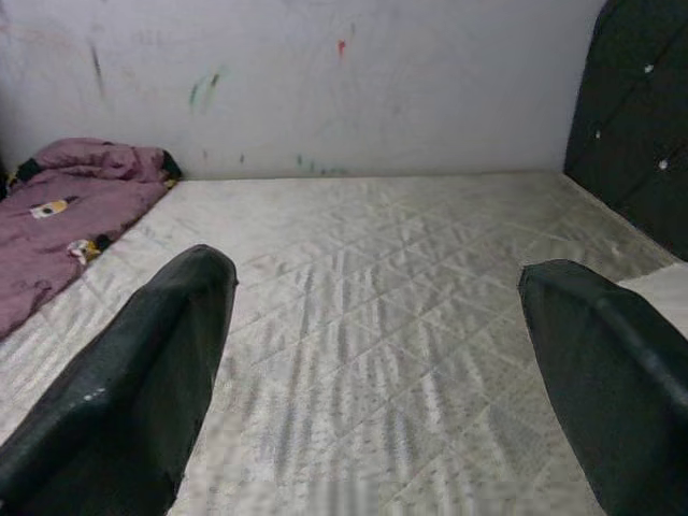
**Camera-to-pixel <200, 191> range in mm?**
1361 millimeters

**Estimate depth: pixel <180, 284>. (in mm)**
77 millimeters

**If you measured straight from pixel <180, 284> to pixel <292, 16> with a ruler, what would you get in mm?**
1359 millimeters

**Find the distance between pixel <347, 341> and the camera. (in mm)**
745 millimeters

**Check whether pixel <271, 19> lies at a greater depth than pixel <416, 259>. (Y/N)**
Y

